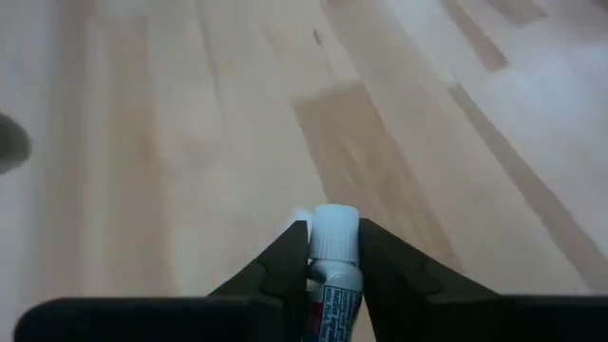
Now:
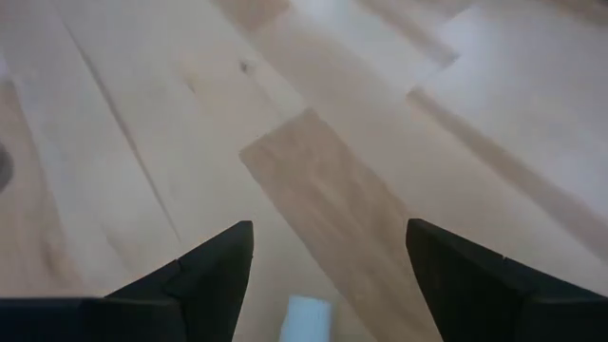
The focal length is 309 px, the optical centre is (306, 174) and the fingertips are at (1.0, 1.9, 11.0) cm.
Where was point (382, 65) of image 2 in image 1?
[436, 58]
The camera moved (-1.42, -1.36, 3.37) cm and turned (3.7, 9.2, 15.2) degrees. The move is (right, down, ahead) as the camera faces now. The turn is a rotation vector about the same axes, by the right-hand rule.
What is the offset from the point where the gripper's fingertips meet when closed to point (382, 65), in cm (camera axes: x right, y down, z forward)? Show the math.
In image 1: (436, 58)
Lens distortion: small
With the camera's turn undone = (436, 58) rotated by (-3.7, -9.2, -15.2) degrees = (350, 63)
Parallax in x = 350 - 382 = -32 px
Pixels from centre = 350 - 306 = 44 px
Depth = (focal length * move right - pixels from centre * move ahead) / parallax = (309 * (-1.42) - 44 * 3.37) / (-32) = (-438.78 - 148.28) / (-32) = -587.06 / (-32) = 18.3 cm
Right of the camera = (x - centre x) * depth / focal length = (382 - 306) * 18.3 / 309 = 4.5 cm
Down from the camera = (y - centre y) * depth / focal length = (65 - 174) * 18.3 / 309 = -6.5 cm
From the fingertips = (right, down, depth) - fingertips = (4.5, -6.5, 18.3) - (1.0, 1.9, 11.0) = (3.5, -8.4, 7.3) cm
Would closing now pinch that exact spot? no
